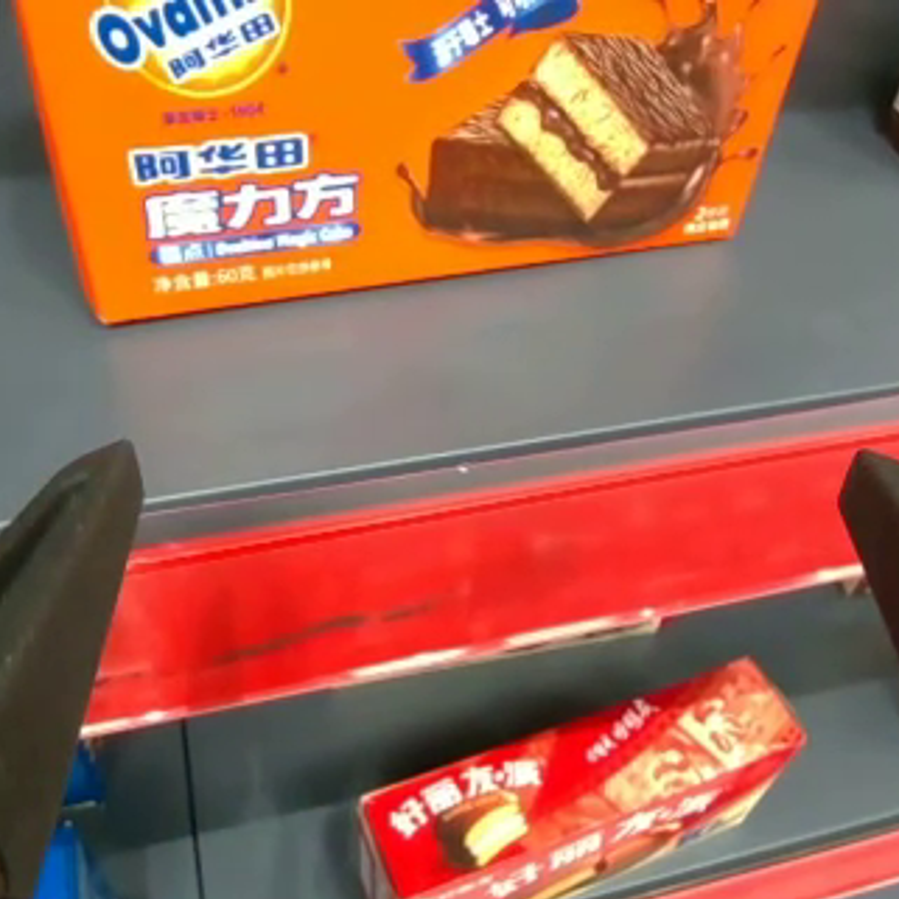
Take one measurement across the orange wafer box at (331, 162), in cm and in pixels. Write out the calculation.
Actual span ≈ 17.7 cm
Endpoints: (51, 162), (760, 162)
Span in the image = 760 - 51 = 709 px
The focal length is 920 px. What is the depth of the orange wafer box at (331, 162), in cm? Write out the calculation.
Distance = focal length × actual span / span in the image = 920 × 17.7 / 709 = 23.0 cm
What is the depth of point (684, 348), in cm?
23.6
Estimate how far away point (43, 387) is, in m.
0.217
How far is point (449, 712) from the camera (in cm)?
60.9
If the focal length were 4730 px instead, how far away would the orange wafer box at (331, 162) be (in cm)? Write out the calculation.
Distance = focal length × actual span / span in the image = 4730 × 17.7 / 709 = 118.1 cm
